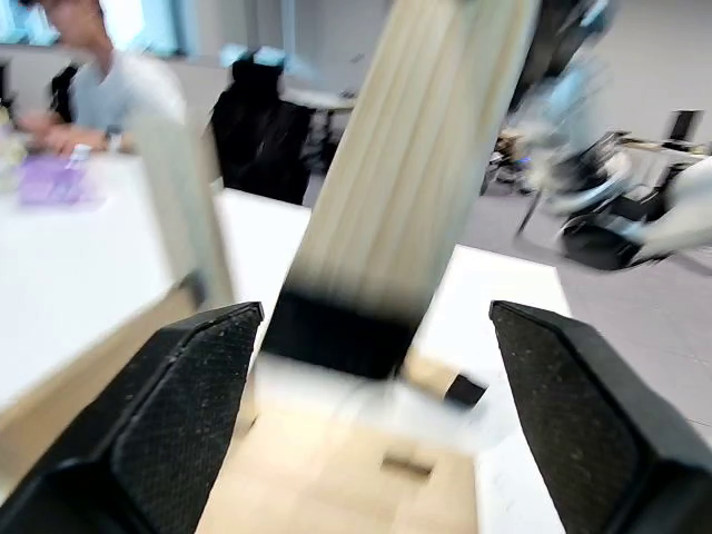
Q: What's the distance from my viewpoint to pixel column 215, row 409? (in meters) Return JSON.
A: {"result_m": 0.074}
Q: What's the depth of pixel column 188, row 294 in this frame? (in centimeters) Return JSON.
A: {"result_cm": 19.9}
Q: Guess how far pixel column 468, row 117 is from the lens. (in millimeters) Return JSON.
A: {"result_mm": 106}
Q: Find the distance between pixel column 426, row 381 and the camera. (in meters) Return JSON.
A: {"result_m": 0.336}
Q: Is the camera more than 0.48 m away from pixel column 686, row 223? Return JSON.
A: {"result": false}
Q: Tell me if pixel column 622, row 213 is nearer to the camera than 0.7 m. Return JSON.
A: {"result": true}
